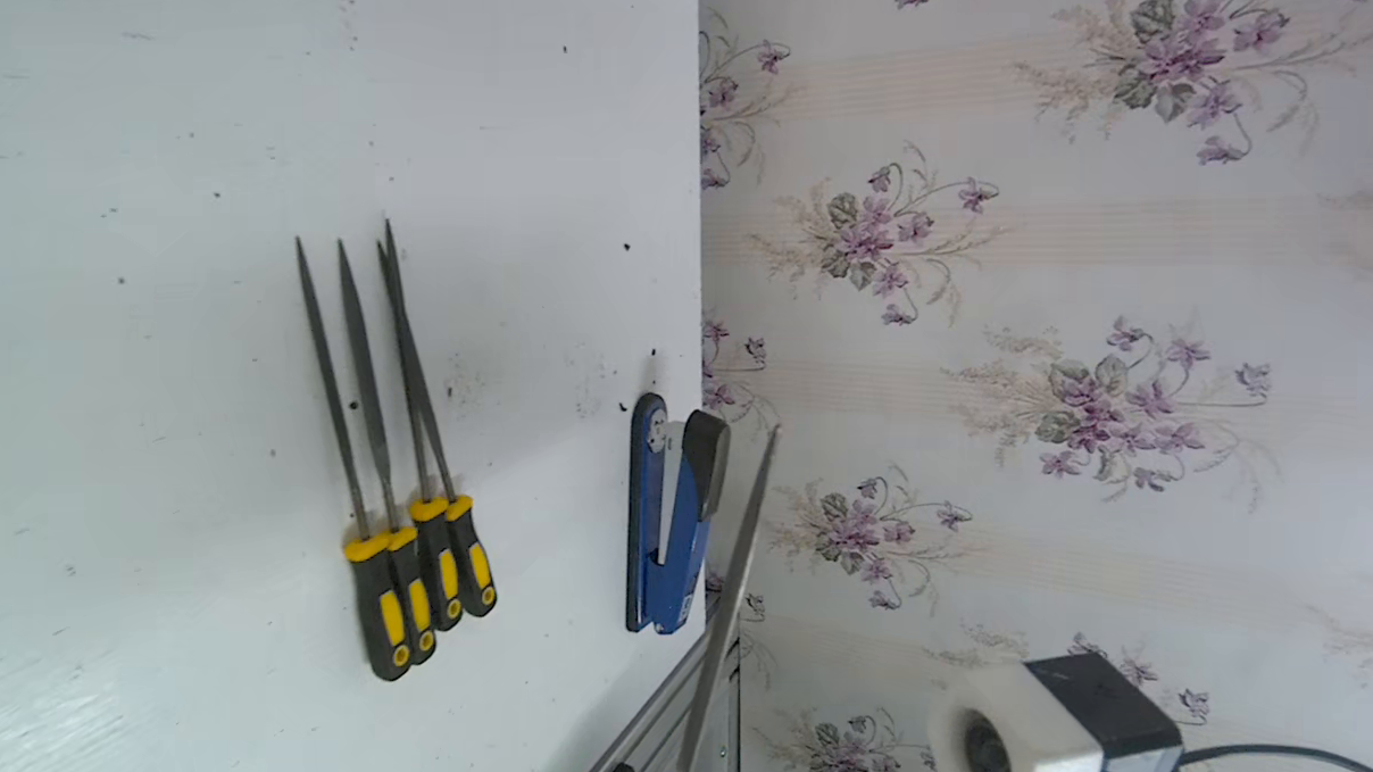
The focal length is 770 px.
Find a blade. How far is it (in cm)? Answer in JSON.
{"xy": [300, 257], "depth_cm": 28.5}
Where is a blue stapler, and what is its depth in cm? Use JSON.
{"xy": [679, 451], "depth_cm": 52.3}
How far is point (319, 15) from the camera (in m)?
0.282
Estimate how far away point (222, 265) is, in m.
0.261
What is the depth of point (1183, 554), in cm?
55.0
